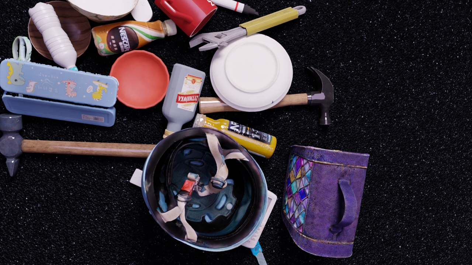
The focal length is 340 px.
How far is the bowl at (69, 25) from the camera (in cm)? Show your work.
Edges: (27, 29), (91, 29)
True span ~ 13.0 cm
Span in the image = 91 - 27 = 64 px
Depth = focal length * true span / span in the image = 340 * 13.0 / 64 = 69.1 cm
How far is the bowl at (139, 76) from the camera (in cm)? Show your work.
Edges: (109, 74), (169, 74)
True span ~ 12.7 cm
Span in the image = 169 - 109 = 60 px
Depth = focal length * true span / span in the image = 340 * 12.7 / 60 = 72.0 cm
